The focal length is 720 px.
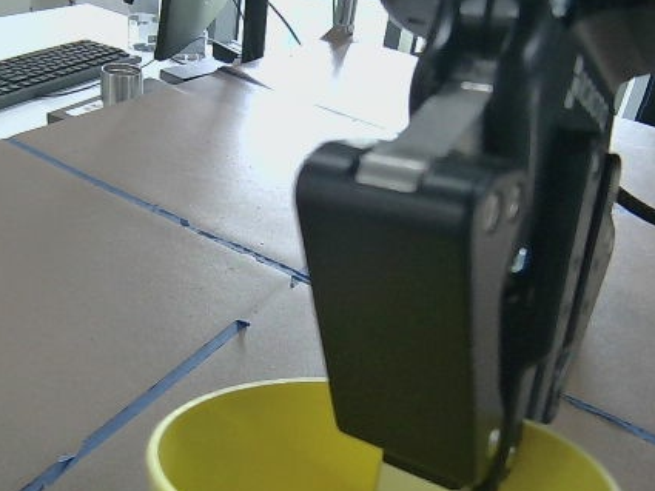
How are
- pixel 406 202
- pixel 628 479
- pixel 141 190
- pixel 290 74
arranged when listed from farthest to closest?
pixel 290 74 > pixel 141 190 > pixel 628 479 > pixel 406 202

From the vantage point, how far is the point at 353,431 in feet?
0.48

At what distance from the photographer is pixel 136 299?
1.920 ft

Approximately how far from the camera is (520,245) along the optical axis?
0.13m

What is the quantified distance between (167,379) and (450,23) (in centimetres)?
42.6

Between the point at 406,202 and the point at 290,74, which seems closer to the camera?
the point at 406,202

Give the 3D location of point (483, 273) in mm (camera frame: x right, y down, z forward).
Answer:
(24, 4, 113)

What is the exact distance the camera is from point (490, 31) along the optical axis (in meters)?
0.13

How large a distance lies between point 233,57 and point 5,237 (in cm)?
82.1

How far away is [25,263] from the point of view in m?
0.60

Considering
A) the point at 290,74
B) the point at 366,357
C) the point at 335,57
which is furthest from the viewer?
the point at 335,57

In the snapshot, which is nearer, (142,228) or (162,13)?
(142,228)

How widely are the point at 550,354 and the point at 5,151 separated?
744 millimetres

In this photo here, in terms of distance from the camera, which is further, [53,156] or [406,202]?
[53,156]

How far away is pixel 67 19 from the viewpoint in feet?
4.98

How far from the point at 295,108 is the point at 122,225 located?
409mm

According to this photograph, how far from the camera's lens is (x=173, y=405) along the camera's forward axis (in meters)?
0.49

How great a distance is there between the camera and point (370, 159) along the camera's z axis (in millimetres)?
113

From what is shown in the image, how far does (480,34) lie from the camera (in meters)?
0.13

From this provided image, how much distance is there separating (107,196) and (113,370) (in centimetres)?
26.4

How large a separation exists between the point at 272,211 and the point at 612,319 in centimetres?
34.6

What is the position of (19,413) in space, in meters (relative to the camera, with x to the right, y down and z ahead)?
(-0.200, 0.109, 0.465)

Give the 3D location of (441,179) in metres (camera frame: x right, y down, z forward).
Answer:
(0.017, -0.010, 0.107)
